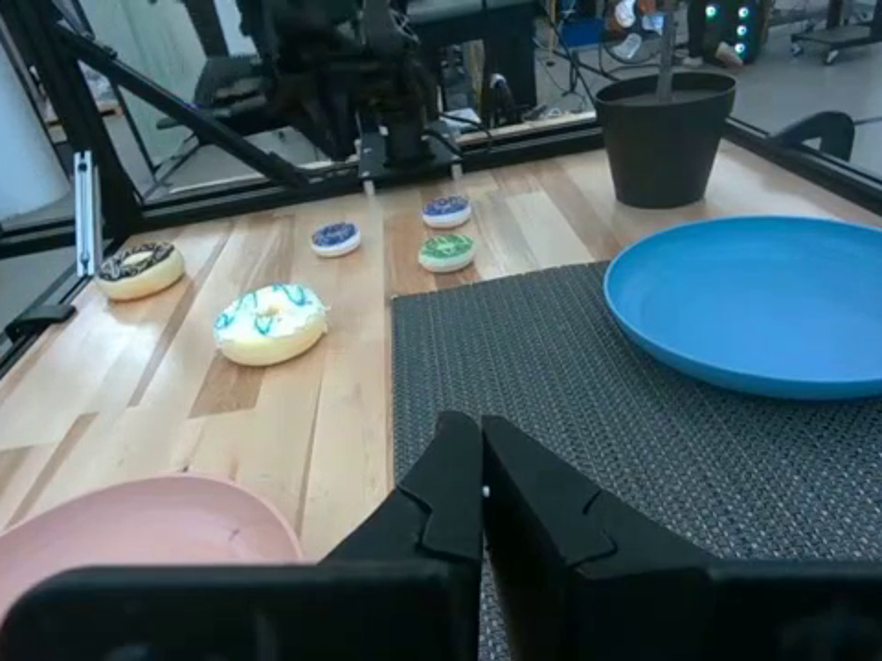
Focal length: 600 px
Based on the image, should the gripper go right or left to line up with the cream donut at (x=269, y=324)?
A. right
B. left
B

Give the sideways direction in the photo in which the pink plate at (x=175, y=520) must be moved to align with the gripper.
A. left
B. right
B

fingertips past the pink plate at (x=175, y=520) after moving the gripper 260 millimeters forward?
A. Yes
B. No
A

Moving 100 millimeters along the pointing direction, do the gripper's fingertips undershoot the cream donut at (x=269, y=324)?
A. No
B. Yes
B

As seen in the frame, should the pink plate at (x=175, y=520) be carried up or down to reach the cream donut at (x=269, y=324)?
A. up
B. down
A

